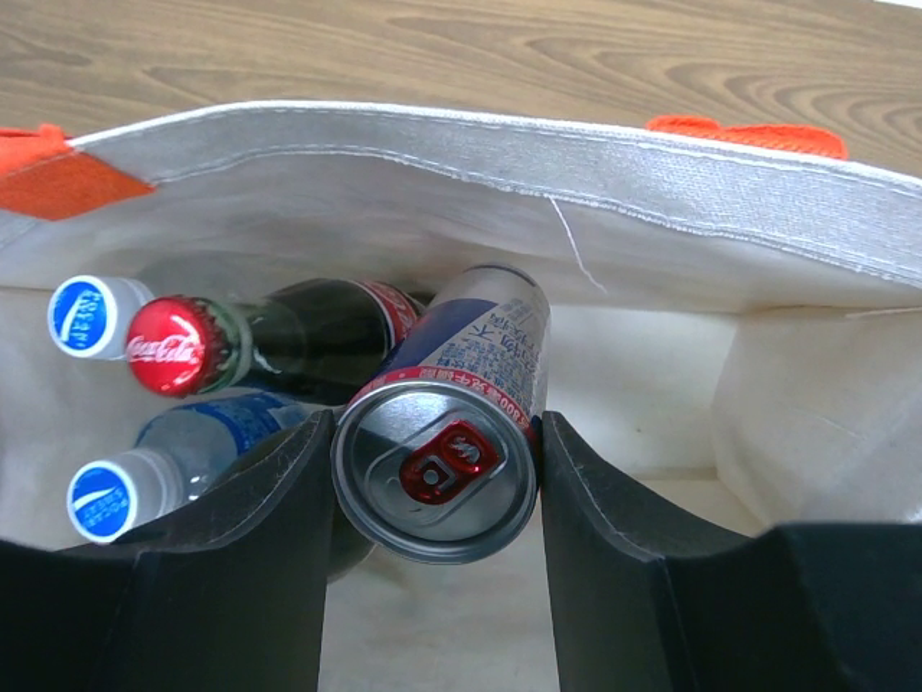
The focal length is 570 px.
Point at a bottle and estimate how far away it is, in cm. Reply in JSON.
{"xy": [180, 453], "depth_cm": 22.5}
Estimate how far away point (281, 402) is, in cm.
27.1
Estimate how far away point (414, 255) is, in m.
0.284
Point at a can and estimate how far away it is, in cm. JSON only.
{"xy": [437, 438], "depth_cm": 13.1}
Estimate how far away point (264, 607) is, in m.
0.085
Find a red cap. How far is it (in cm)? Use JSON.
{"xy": [177, 346], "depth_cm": 14.7}
